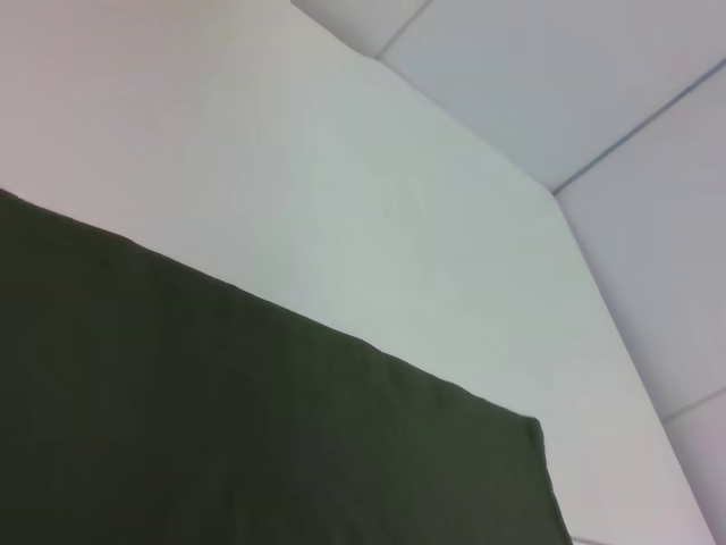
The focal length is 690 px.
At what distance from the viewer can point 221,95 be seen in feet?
1.799

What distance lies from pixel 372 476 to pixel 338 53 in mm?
507

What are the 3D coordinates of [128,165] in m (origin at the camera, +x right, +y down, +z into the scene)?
(-0.139, -0.069, 0.427)

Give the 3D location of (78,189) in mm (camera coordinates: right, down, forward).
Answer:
(-153, -49, 387)

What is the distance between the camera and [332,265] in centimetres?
52.0

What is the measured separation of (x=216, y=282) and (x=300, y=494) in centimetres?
13.5

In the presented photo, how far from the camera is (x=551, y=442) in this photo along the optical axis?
605 millimetres

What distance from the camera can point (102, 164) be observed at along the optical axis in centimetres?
41.2

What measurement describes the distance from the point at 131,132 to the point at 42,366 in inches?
7.46

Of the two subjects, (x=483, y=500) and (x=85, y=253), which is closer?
(x=85, y=253)

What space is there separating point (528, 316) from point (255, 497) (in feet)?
1.458

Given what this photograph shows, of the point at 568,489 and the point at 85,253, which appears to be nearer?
the point at 85,253

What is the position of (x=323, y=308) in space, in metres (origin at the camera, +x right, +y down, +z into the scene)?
(-0.022, 0.022, 0.481)

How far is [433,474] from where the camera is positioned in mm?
454

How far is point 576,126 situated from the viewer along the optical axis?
3.084 ft

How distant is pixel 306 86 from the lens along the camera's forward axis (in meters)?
0.665

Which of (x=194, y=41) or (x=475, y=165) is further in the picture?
(x=475, y=165)

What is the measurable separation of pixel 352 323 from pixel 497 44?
1.583 ft

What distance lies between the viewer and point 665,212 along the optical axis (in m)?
0.899

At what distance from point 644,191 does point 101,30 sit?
71.5cm

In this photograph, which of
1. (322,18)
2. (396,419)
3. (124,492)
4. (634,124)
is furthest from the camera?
(634,124)

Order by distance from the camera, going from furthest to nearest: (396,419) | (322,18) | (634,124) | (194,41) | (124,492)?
(634,124) > (322,18) > (194,41) > (396,419) > (124,492)

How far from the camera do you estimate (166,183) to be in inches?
17.40
